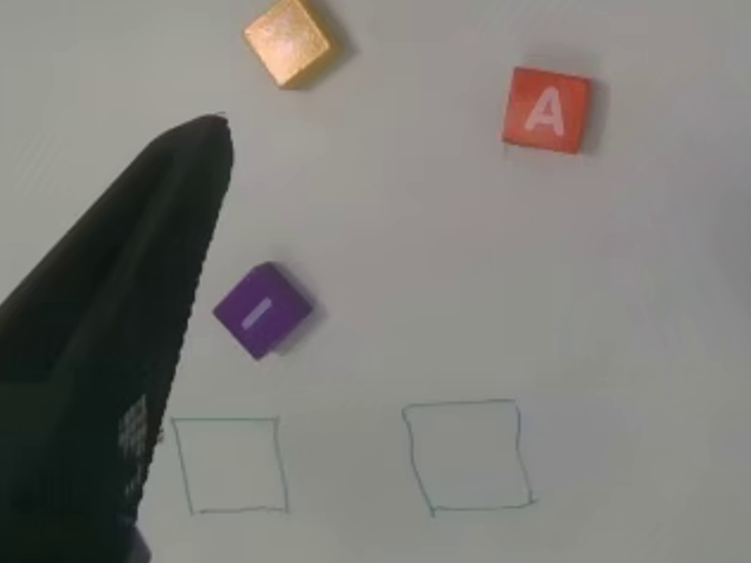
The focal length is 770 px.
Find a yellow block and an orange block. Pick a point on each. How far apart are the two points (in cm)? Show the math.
Yellow block: pixel (286, 36), depth: about 31.7 cm
Orange block: pixel (550, 96), depth: about 30.0 cm
Offset in the image plane: about 10.9 cm
Depth offset = 31.7 - 30.0 = 1.7 cm
Total distance = sqrt(offset in the image plane^2 + depth offset^2) = sqrt(10.9^2 + 1.7^2) = 11.0 cm
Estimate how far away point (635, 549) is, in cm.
32.0
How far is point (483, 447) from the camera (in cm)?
32.9
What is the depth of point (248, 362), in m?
0.347
